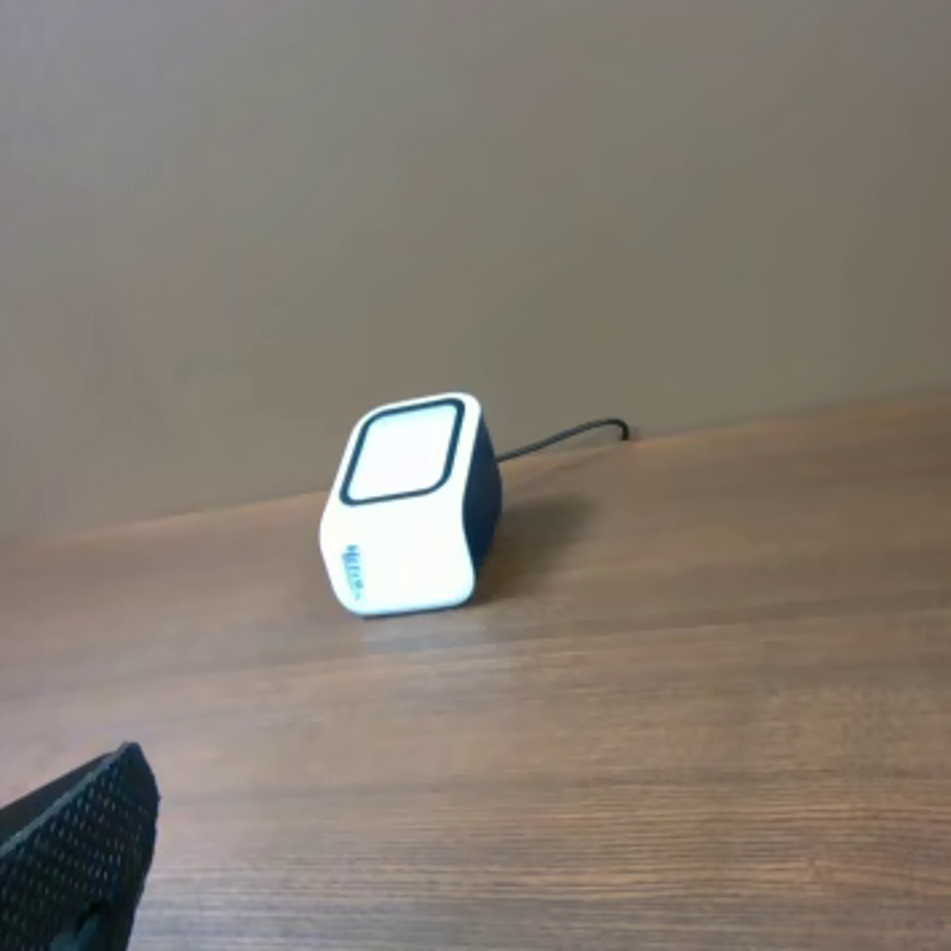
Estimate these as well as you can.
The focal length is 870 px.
How far in front of the tool tip does the white barcode scanner located at (415, 492) sit along the gripper's pointing direction, ignoring sideways offset in cm? Leave out the unit.
=> 37.4
Is the white barcode scanner located at (415, 492) on the gripper's right or left side?
=> left
